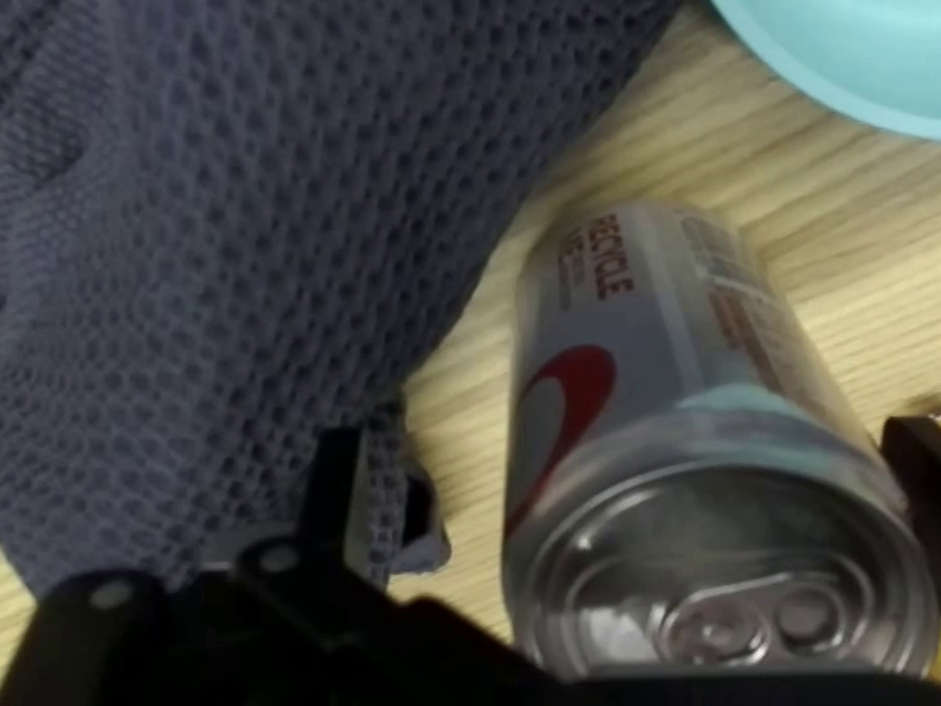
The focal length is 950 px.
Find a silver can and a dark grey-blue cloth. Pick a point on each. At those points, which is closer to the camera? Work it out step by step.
Silver can: pixel (715, 550), depth ≈ 12.2 cm
Dark grey-blue cloth: pixel (287, 76), depth ≈ 15.0 cm
Depths: 12.2 < 15.0
Closer: silver can
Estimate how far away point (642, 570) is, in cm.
12.4
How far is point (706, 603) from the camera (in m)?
0.125
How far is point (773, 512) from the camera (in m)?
0.120
